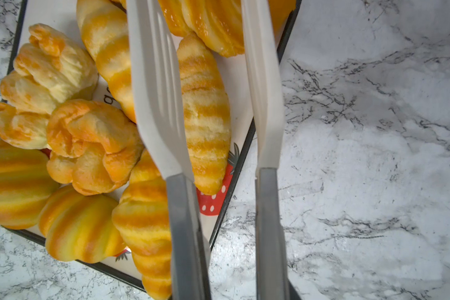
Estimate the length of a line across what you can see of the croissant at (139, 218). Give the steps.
Real size ≈ 12.1 cm
Endpoints: (135, 166), (147, 293)
Size in pixels = √((147 - 135)² + (293 - 166)²) = 128 px
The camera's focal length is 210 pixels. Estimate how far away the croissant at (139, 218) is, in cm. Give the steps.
Depth = focal length · real size / size in pixels = 210 · 12.1 / 128 = 19.9 cm
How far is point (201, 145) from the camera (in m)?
0.184
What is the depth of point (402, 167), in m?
0.214
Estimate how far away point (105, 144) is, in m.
0.185
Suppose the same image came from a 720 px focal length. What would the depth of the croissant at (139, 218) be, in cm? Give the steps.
Depth = focal length · real size / size in pixels = 720 · 12.1 / 128 = 68.1 cm
